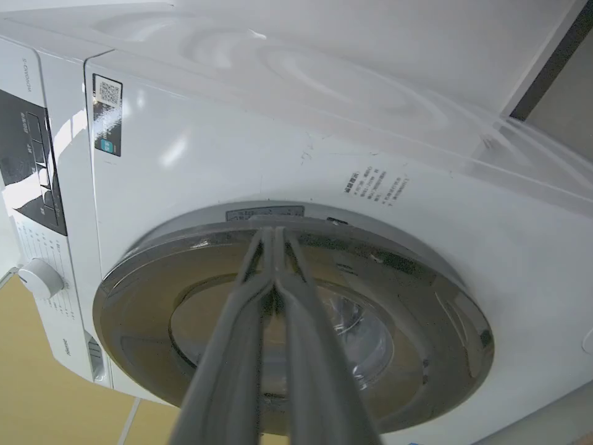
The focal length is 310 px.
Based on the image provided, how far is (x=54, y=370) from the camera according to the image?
967mm

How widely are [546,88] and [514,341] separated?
1.952 ft

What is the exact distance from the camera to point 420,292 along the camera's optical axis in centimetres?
29.0

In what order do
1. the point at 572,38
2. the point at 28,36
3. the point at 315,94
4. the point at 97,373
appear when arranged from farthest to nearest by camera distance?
1. the point at 572,38
2. the point at 97,373
3. the point at 315,94
4. the point at 28,36

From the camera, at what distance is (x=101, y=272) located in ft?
1.18

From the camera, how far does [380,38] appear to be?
0.65m

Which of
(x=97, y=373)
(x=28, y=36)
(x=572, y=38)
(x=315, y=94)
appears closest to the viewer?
(x=28, y=36)

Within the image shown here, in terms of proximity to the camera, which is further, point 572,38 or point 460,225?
point 572,38

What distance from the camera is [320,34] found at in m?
0.65

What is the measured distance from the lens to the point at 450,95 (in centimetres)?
71.2

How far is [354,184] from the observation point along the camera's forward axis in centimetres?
26.9

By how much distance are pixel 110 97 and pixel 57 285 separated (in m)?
0.29

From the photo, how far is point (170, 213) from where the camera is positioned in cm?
29.4

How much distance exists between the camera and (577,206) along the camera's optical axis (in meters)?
0.30

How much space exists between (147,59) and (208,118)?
8.9cm

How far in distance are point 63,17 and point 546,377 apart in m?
0.77

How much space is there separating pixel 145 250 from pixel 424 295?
0.26 meters

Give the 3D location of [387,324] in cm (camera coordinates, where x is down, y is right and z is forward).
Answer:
(11.7, 10.3, 35.7)

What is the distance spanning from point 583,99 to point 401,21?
0.38m

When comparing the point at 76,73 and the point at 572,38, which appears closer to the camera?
the point at 76,73

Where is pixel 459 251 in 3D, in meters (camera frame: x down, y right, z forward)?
(0.029, 0.161, 0.314)

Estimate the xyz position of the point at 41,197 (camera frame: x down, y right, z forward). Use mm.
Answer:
(-27, -272, 297)

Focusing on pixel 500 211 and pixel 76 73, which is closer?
pixel 76 73
